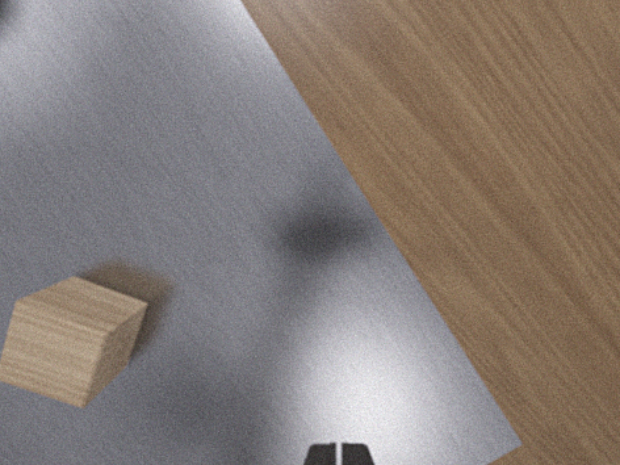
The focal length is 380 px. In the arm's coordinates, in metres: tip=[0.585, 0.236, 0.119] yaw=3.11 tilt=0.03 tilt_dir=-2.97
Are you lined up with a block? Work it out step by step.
Block: at (70, 340)
Going straight down, the gripper lands at: (331, 306)
Error right in the picture ≈ -0.108 m
Error up in the picture ≈ 0.002 m
Picture right, in the arm's axes = (cos(yaw), sin(yaw)) = (cos(3.11), sin(3.11)) = (-1.000, 0.032)
Picture up, in the arm's axes = (-sin(yaw), cos(yaw)) = (-0.032, -1.000)
Move = error right × picture right + error up × picture up = -0.108 × (-1.000, 0.032) + 0.002 × (-0.032, -1.000) = (0.108, -0.005) m
New position = tip + move = (0.585, 0.236) + (0.108, -0.005) = (0.693, 0.231) m
Distance to move = √(0.108² + (-0.005)²) = 0.108 m
Lined up (within 0.02 m)? 0.108 ≥ 0.02, so no
